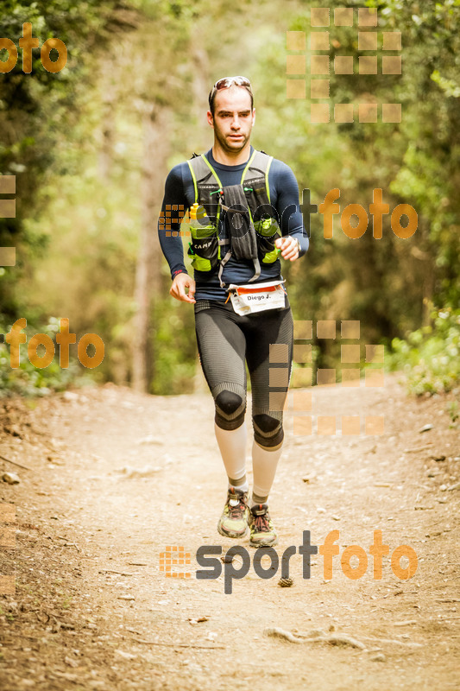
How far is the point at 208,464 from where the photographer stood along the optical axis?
14.1 m

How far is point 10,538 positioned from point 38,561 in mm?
680

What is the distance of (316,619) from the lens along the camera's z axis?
661cm

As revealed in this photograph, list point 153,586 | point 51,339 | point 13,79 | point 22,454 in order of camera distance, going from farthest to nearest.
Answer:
point 51,339 > point 13,79 > point 22,454 > point 153,586

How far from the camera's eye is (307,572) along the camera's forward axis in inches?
312

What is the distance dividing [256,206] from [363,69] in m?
16.1

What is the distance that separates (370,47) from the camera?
73.3 ft

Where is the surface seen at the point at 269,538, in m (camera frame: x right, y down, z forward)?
(0.24, 1.17, 8.57)

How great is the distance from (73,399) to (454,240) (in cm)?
800

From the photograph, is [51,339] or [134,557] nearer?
[134,557]

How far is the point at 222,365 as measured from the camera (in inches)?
313

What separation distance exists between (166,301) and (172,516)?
97.7 feet

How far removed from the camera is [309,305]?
38.5 m

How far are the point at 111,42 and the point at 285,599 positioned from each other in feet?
58.5

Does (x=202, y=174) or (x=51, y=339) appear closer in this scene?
(x=202, y=174)

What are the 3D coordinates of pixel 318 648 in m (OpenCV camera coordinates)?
(0.37, 1.27, 5.96)

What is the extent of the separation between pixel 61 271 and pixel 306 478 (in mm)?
30878

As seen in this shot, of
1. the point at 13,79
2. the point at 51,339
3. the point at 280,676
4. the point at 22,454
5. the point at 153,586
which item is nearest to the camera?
the point at 280,676

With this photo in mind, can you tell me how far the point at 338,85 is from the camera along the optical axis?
24.6 metres

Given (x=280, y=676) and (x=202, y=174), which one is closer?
(x=280, y=676)

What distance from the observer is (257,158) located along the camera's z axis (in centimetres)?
816

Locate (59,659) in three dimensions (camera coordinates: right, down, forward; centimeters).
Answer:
(-65, 119, 539)

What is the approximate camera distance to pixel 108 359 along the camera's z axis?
46594mm
